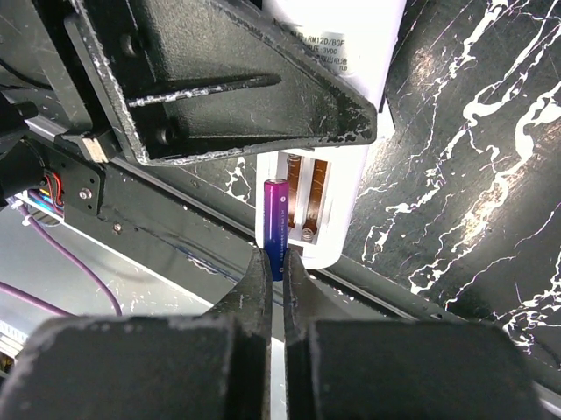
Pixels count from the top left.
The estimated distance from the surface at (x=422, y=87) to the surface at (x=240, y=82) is 21.0 cm.
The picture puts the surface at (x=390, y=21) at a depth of 10.2 cm.
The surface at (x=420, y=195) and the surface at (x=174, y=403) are 31.0 cm apart.
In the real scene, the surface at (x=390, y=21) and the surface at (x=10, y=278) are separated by 69.7 cm, point to point.
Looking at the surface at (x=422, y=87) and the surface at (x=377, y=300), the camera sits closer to the surface at (x=422, y=87).
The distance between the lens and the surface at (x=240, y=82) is 10.7 cm.
